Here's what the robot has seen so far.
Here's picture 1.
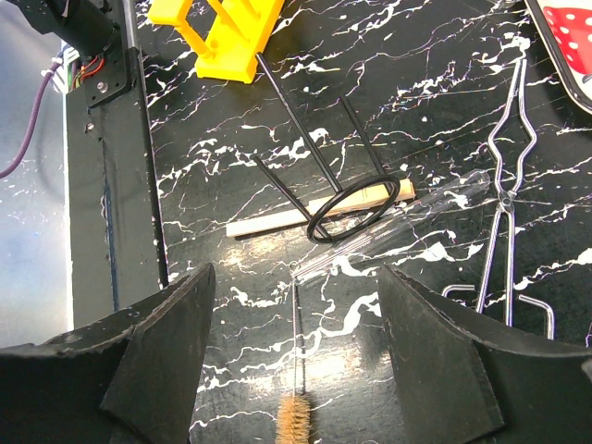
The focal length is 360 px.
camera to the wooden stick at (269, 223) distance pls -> 339 mm.
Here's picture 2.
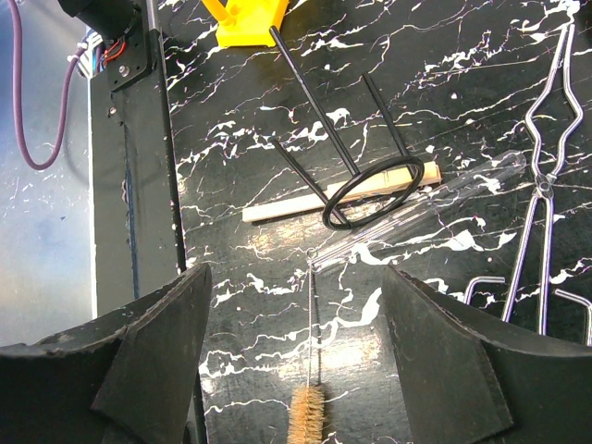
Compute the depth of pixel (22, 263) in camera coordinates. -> 484 mm.
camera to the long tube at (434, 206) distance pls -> 284 mm.
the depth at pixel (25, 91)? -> 587 mm.
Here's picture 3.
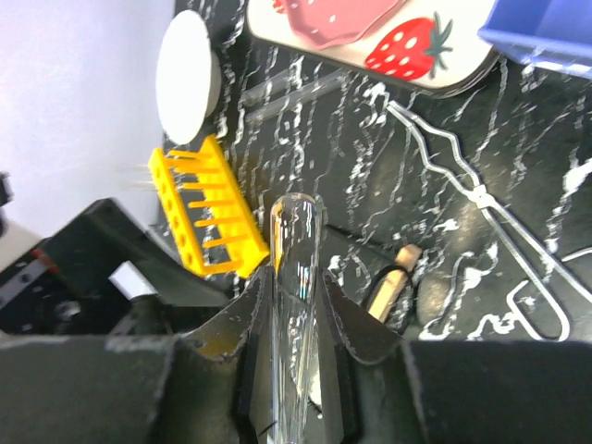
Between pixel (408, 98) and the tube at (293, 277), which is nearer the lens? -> The tube at (293, 277).
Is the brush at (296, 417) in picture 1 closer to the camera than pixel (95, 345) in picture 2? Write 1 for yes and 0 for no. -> 0
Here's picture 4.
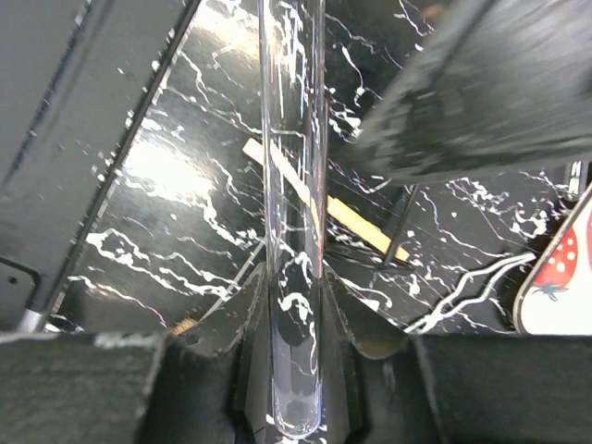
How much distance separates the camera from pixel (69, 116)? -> 278 mm.
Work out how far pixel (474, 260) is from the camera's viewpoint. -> 366 mm.
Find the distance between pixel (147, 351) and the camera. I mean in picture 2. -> 87 mm.
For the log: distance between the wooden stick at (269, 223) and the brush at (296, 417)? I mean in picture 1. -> 165 mm.
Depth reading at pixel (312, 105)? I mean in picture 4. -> 103 mm.
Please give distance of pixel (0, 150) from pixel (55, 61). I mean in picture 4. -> 79 mm.
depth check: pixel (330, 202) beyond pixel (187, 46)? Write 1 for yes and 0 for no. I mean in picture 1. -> 0
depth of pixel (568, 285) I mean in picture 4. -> 388 mm.
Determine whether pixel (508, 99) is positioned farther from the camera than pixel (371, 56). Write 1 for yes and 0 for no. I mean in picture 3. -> 0
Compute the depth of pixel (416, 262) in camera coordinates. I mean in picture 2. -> 280 mm.
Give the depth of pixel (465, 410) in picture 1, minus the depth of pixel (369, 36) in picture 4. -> -243 mm.
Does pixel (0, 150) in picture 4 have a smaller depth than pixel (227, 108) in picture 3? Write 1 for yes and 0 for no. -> 1
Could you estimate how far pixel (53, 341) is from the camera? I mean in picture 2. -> 74 mm.
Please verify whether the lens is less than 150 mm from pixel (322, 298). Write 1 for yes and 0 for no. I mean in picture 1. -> 0
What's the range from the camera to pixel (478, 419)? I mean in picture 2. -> 70 mm.
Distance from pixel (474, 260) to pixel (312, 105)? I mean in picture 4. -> 323 mm.
